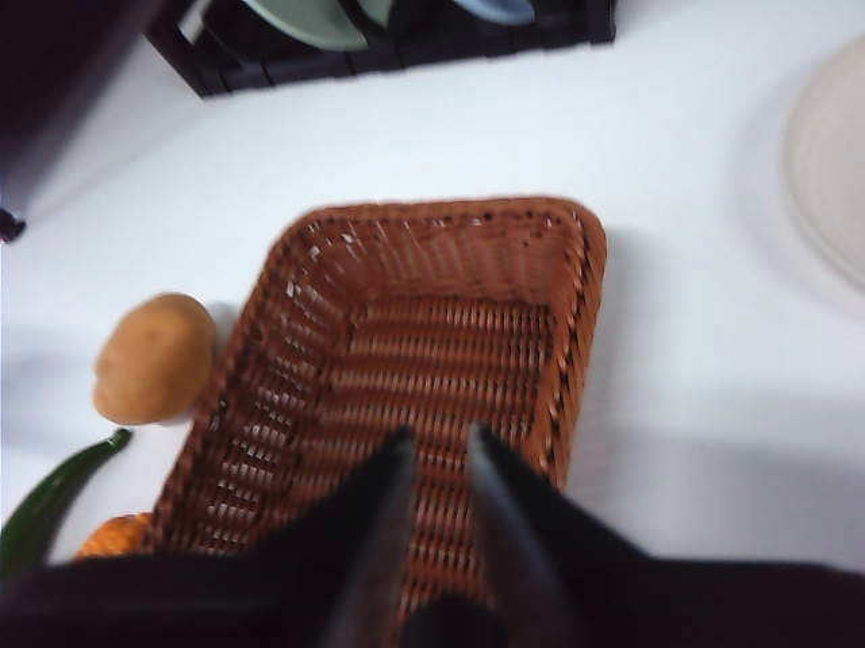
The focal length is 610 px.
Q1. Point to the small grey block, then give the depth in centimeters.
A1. not found

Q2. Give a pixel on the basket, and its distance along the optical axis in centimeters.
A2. (407, 390), 34.4cm

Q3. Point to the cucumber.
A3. (54, 500)

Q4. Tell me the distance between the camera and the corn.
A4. roughly 32.5cm

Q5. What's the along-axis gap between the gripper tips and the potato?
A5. roughly 22.0cm

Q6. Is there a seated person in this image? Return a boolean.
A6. false

